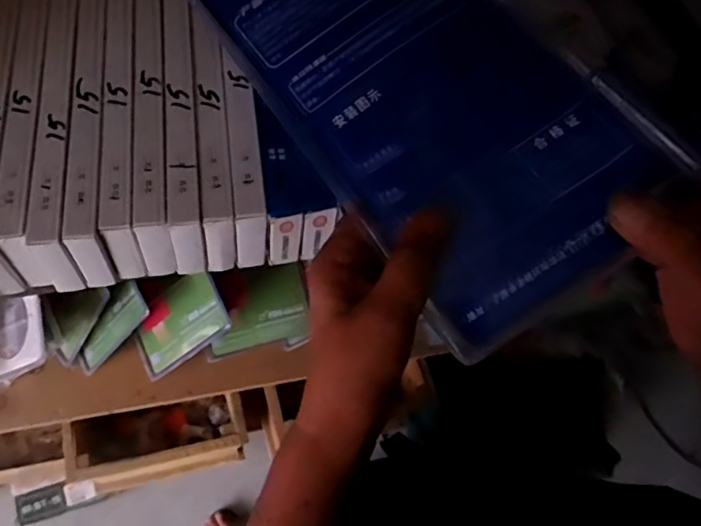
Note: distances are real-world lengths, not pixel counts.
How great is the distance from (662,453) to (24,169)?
1367mm

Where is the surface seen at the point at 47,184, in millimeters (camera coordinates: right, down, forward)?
(-191, -49, 334)

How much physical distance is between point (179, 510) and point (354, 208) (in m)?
1.224

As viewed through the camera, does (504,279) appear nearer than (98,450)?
Yes

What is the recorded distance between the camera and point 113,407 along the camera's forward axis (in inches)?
31.64

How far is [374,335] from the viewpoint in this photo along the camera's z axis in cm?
26.9

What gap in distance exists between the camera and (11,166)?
13.16 inches

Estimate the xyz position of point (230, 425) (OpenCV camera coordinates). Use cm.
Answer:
(-23.0, 30.0, 105.8)

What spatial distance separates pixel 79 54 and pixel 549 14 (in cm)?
38.8

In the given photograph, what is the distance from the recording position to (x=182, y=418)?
1148 mm

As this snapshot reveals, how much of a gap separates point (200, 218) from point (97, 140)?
0.300 ft

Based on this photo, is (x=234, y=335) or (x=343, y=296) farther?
(x=234, y=335)

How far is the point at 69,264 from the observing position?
0.352 metres

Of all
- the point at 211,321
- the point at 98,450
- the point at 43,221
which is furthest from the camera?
the point at 98,450

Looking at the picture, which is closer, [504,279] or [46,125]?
[504,279]

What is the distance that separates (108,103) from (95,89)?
16 millimetres

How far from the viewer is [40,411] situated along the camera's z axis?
786mm

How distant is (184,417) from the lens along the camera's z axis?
1.149 meters

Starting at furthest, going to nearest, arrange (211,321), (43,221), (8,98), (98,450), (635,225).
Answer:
(98,450)
(211,321)
(8,98)
(43,221)
(635,225)

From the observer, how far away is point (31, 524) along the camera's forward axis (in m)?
1.183

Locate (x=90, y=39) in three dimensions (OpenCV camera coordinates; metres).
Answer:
(-0.191, -0.163, 0.390)

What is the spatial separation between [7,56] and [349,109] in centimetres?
25.5

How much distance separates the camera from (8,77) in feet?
1.190
